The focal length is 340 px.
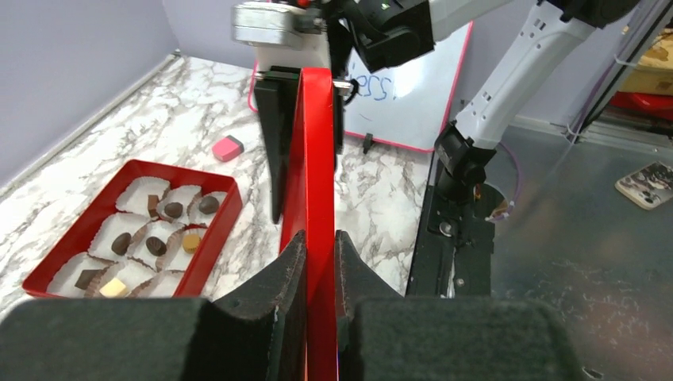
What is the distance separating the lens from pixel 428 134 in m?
0.675

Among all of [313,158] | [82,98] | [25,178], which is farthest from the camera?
[82,98]

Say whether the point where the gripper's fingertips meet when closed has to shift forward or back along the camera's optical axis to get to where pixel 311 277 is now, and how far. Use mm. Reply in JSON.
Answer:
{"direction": "back", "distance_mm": 57}

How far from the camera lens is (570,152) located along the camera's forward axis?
746 mm

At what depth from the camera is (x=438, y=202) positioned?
0.625 m

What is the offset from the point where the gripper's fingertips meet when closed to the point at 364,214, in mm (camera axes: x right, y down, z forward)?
(52, 17, 463)

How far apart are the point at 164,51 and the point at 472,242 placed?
916 millimetres

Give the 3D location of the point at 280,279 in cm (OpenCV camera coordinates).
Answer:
(-1.5, 2.2, 9.0)

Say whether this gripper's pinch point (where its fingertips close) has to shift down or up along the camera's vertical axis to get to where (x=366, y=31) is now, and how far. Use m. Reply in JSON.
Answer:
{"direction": "up", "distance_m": 0.174}

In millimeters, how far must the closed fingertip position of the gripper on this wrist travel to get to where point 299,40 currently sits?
165

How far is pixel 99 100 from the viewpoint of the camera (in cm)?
77.6

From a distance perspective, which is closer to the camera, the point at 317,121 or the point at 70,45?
the point at 317,121

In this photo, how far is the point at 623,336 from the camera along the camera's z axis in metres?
0.491

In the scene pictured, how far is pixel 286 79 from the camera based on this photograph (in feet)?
0.903

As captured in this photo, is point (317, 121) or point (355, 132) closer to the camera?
point (317, 121)

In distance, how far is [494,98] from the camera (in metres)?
0.481

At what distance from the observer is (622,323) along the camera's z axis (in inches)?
19.78

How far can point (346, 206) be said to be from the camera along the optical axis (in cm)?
62.3

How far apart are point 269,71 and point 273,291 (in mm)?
238

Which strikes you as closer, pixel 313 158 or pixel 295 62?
pixel 313 158

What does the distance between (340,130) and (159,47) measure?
0.820 meters

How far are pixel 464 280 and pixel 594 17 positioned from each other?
1.238 ft

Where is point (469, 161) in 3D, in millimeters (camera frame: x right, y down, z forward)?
(204, -52, 539)

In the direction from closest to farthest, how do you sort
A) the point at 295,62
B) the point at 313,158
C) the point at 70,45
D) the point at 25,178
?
the point at 313,158 < the point at 295,62 < the point at 25,178 < the point at 70,45

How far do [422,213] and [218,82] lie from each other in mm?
603

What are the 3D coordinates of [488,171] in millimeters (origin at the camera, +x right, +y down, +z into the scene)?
(303, -46, 697)

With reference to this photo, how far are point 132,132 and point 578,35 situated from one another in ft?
2.603
